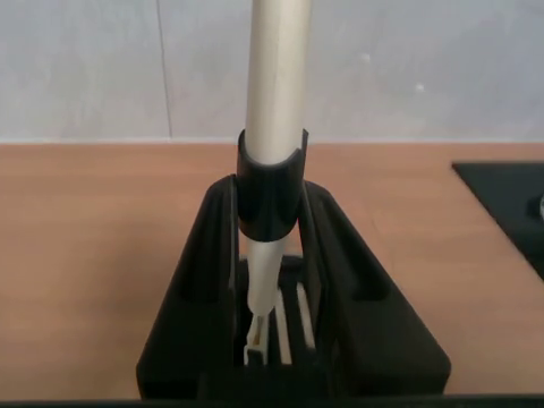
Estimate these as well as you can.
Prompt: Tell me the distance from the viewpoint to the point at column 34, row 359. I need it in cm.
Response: 34.1

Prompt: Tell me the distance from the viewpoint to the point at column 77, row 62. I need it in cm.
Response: 55.8

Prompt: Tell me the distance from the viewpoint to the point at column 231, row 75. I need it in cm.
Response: 62.2

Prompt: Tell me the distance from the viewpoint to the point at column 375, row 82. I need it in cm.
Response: 68.4

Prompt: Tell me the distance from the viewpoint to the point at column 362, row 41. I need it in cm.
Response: 62.5

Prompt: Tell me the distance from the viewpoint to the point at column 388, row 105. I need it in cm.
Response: 72.4

